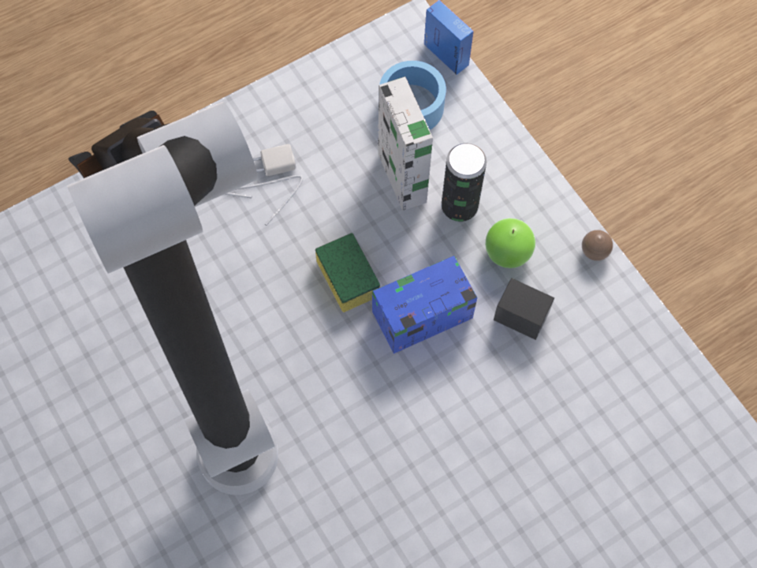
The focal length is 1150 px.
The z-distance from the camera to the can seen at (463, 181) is 151 centimetres.
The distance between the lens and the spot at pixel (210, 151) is 101 centimetres.
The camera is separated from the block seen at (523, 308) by 151 centimetres.
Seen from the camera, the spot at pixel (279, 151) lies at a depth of 164 centimetres.
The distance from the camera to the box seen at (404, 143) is 146 centimetres.
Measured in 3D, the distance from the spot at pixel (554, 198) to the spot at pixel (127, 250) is 86 centimetres.
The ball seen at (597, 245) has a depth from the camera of 156 centimetres.
